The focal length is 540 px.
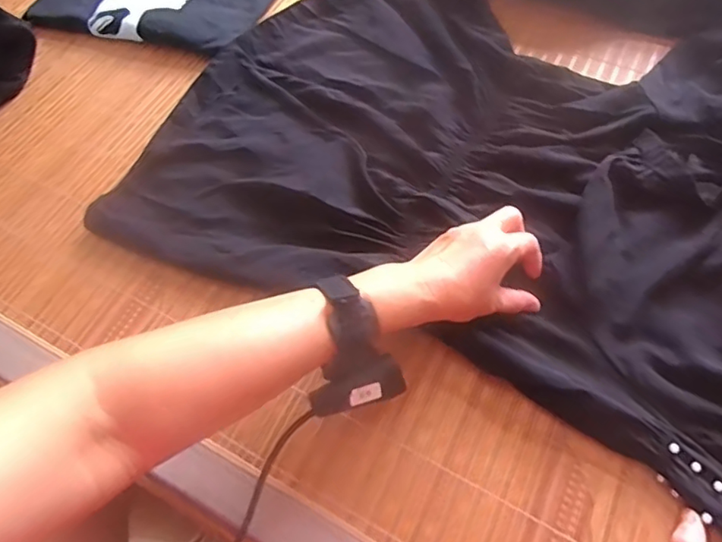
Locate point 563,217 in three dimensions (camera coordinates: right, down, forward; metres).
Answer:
(0.191, -0.053, 0.503)

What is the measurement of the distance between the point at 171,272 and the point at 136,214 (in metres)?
0.078

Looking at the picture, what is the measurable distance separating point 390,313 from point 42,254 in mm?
367

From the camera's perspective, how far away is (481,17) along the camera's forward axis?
0.616 m

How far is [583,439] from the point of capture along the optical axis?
17.53 inches

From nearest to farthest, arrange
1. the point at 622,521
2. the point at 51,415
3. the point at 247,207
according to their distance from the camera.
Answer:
1. the point at 51,415
2. the point at 622,521
3. the point at 247,207

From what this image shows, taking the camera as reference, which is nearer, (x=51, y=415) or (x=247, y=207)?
(x=51, y=415)

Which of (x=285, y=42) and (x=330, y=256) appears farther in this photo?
(x=285, y=42)

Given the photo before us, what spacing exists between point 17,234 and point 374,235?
0.363 meters

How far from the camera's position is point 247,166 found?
55.6 cm

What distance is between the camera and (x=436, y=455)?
449 millimetres

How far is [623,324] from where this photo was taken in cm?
45.9

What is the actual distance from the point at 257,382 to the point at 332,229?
194 millimetres

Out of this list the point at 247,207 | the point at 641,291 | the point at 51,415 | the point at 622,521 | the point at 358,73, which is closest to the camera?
the point at 51,415

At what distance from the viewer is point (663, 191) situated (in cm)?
50.0

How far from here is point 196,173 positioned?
55.6 centimetres

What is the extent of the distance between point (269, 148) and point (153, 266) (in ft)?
0.541

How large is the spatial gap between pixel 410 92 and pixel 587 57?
0.724ft

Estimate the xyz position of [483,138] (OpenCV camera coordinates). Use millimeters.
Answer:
(126, -138, 539)

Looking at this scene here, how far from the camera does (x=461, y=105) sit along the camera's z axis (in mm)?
558

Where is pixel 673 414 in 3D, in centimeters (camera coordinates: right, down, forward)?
(24.0, 10.7, 43.1)

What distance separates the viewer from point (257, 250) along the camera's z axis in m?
0.503

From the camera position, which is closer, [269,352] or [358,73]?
[269,352]
